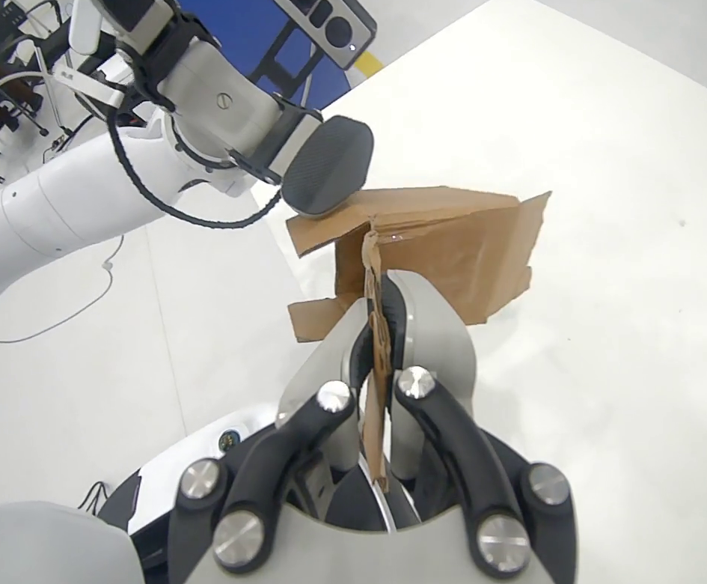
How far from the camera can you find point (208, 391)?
1.318 metres

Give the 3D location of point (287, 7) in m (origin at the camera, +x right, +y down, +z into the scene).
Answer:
(-0.041, -0.183, 0.226)

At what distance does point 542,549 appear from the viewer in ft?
0.192

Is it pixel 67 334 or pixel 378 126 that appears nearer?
pixel 378 126

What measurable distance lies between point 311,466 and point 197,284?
160.7 centimetres

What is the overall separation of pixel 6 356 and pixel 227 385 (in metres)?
1.473

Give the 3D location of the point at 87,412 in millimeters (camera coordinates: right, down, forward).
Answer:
(-1102, 502, 1476)

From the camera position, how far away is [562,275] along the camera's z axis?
15.45 inches

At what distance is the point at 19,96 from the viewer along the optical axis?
3.199 m

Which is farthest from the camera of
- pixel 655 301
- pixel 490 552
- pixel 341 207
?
pixel 655 301

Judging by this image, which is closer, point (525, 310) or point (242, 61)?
point (525, 310)

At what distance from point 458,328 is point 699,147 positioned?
1.719 ft

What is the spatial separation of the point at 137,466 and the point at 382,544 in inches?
62.37

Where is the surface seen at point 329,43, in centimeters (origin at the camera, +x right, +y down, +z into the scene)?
(-1.4, -16.8, 24.0)

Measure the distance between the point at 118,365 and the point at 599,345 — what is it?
1721 mm

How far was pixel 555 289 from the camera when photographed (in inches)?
15.32

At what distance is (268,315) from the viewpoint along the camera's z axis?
1363 millimetres

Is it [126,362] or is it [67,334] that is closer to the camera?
[126,362]

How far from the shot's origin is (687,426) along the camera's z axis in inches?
11.81

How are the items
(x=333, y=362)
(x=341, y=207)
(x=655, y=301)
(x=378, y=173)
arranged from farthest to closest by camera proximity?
1. (x=378, y=173)
2. (x=655, y=301)
3. (x=341, y=207)
4. (x=333, y=362)

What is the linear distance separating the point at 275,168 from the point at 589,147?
0.440 meters

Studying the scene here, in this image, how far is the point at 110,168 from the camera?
28.6cm

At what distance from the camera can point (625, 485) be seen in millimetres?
299
